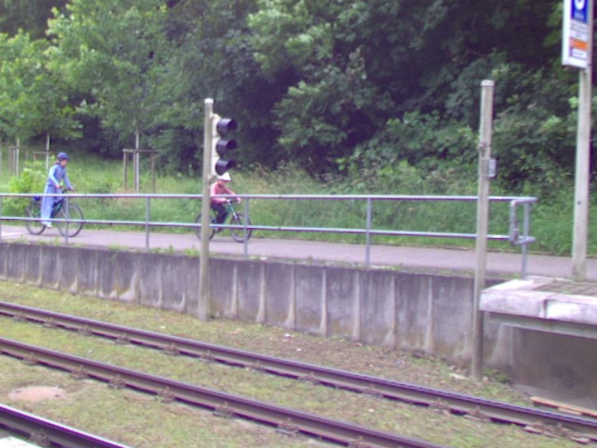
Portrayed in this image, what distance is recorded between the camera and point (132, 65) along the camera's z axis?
21.2 m

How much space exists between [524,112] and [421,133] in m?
2.08

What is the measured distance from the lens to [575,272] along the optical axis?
11.0 m

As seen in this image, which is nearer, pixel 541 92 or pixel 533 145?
pixel 533 145

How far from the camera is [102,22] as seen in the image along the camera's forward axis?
66.9 ft

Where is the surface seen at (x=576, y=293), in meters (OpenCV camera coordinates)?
(2.83, 0.67, 9.16)

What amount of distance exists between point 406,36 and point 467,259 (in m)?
5.90

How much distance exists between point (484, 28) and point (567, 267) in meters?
8.16

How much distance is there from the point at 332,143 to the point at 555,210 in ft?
14.8

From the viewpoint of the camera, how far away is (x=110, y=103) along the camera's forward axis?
2239 cm

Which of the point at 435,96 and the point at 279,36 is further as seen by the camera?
the point at 435,96

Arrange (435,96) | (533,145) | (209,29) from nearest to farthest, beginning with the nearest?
(533,145)
(435,96)
(209,29)

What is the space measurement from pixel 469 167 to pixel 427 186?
1.81 m

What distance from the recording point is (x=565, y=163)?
52.6 ft

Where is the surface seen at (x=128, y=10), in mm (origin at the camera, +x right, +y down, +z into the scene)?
(-4455, -5419, 20962)

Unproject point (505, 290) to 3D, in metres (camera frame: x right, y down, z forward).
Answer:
(2.29, 0.71, 9.86)

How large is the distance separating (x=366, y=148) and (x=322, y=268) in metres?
6.69

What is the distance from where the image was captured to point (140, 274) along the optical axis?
13.1m

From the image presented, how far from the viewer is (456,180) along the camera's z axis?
1576 centimetres

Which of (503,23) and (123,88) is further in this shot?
(123,88)

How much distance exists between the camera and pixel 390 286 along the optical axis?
1066cm

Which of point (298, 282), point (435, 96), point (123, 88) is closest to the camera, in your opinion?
point (298, 282)

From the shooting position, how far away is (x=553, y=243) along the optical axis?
12583mm
